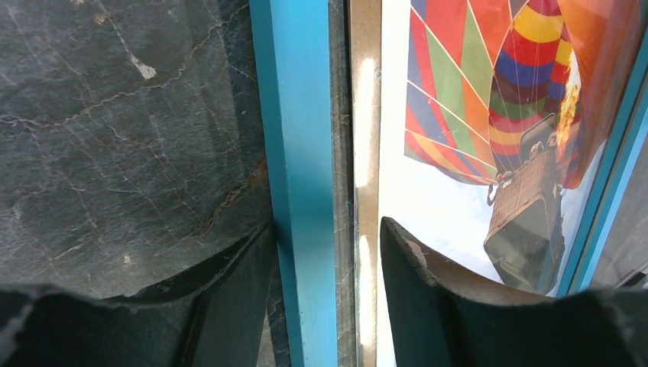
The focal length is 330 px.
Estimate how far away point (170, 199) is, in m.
0.125
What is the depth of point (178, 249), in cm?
13.3
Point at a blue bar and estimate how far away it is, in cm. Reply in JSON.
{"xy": [289, 22], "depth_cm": 10.9}
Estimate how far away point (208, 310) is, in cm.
7.0
